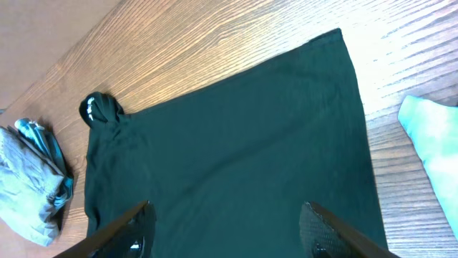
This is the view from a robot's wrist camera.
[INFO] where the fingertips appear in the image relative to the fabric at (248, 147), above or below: below
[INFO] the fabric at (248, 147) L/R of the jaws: right
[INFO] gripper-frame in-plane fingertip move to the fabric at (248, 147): right: 3 cm / down: 10 cm
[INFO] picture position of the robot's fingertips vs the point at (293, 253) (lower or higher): higher
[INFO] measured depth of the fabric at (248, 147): 34 cm
